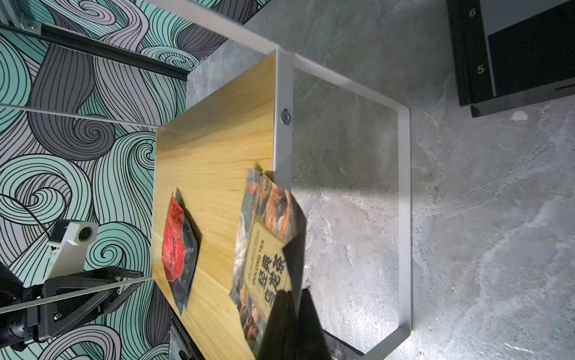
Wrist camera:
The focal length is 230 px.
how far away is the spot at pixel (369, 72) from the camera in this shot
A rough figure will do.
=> About 25 cm.
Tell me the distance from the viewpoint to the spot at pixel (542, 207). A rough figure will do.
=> About 16 cm.
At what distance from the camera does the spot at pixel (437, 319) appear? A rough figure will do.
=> About 21 cm.
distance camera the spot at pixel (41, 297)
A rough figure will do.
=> About 31 cm.
